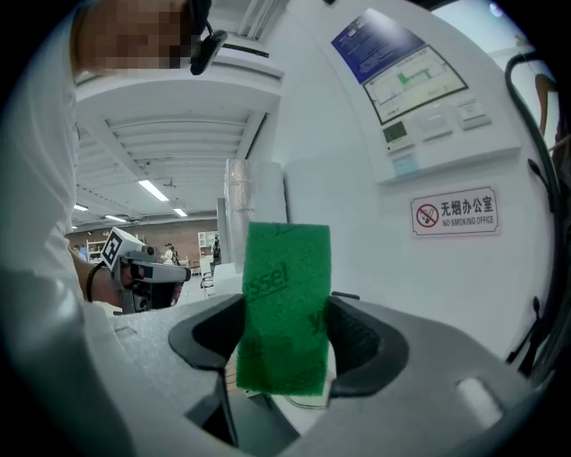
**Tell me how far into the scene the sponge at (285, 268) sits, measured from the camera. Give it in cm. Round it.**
10 centimeters

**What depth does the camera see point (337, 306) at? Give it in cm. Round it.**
7 centimeters

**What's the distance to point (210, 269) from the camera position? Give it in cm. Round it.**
507 centimeters

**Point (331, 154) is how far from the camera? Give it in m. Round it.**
0.58 meters

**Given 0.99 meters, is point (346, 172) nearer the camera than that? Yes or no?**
Yes

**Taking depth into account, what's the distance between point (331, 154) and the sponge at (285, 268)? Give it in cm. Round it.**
64 centimeters

